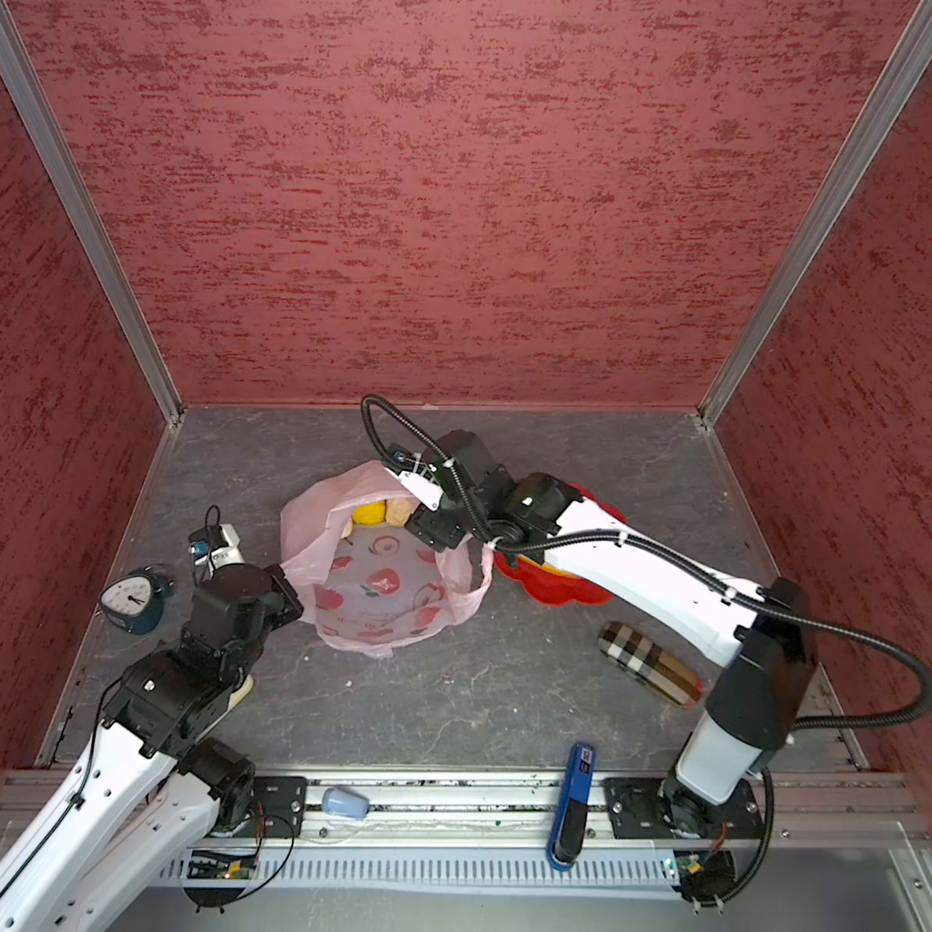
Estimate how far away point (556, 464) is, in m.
1.150
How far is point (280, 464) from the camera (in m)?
1.146
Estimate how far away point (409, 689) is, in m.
0.862
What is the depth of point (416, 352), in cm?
115.1
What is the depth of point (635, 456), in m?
1.167
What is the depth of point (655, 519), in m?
1.062
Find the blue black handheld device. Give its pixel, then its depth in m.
(583, 756), 0.767 m
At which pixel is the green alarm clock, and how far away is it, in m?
(133, 599), 0.903 m
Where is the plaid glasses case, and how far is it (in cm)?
(654, 666), 84.5 cm
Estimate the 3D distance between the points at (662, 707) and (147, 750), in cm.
71.4
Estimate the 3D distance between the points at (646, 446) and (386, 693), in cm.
73.3
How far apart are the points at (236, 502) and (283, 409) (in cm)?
25.1
